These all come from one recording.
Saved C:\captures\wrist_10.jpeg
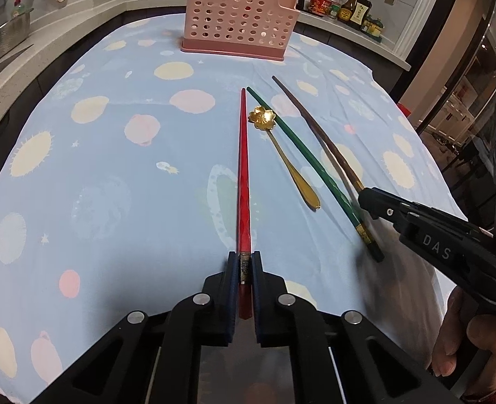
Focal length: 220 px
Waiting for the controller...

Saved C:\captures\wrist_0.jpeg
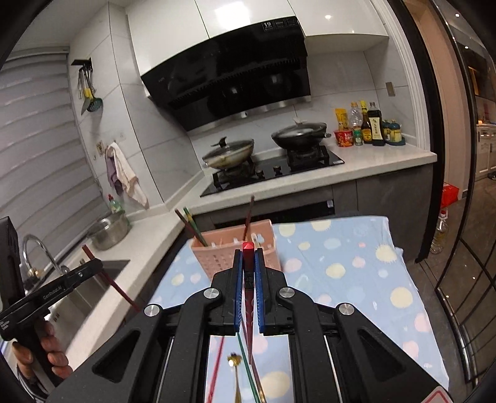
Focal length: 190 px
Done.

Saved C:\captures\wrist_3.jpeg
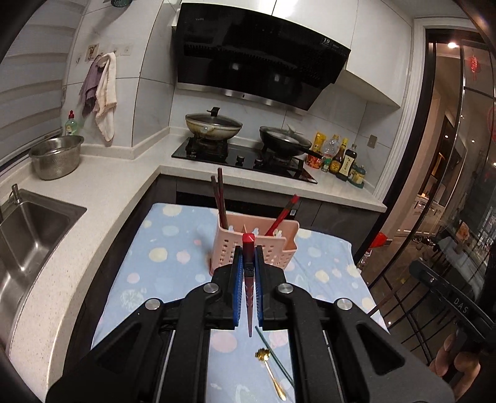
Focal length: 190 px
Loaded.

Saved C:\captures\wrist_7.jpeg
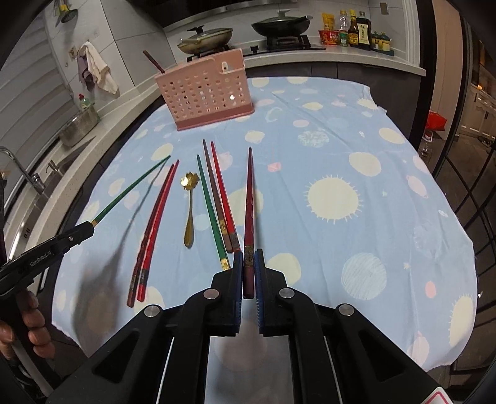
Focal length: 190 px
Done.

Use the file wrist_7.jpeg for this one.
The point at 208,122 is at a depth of 15.1 inches.
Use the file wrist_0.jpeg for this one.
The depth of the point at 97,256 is 29.2 inches.
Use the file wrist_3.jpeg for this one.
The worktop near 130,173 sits 23.6 inches from the camera.
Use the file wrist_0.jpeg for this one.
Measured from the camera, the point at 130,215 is 39.5 inches away.
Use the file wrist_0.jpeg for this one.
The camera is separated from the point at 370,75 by 36.4 inches.
